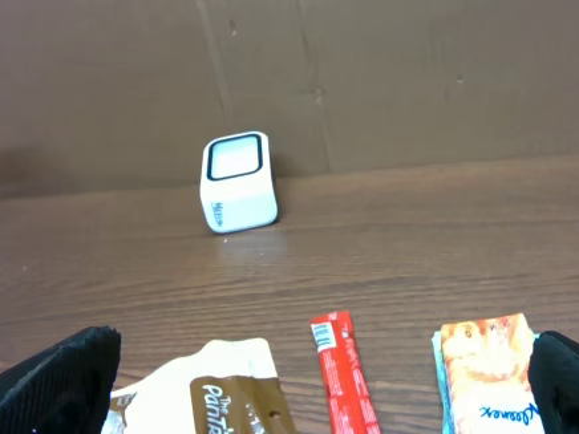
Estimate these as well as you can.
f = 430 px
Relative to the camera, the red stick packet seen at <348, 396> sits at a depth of 284 millimeters.
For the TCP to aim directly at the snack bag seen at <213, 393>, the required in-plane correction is 75 millimeters to the left and 168 millimeters down.
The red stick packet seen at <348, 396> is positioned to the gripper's right.
